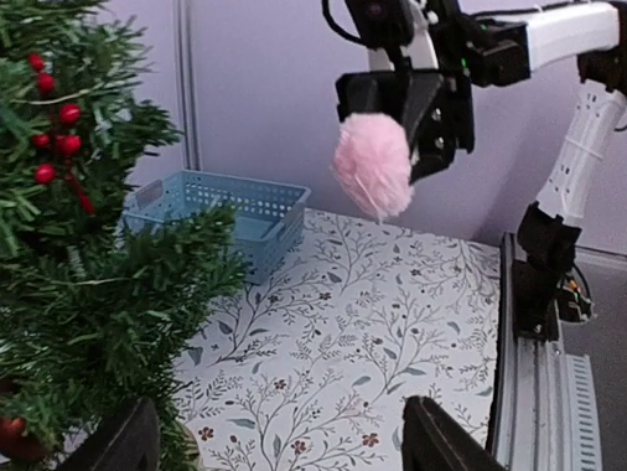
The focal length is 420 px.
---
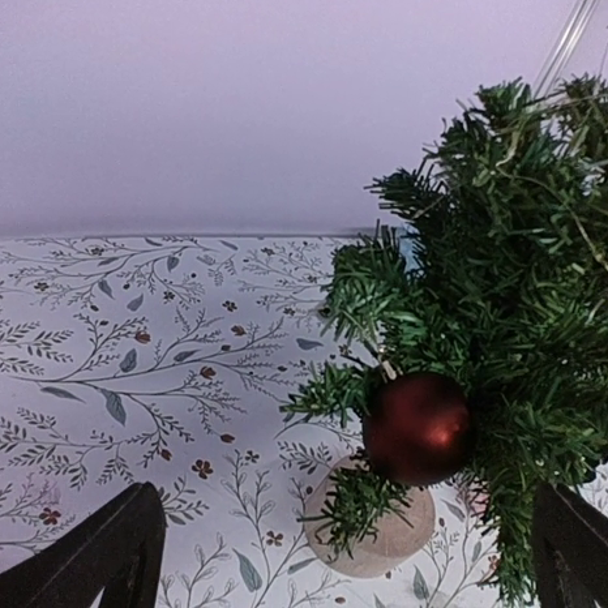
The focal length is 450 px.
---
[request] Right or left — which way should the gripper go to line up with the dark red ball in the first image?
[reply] Left
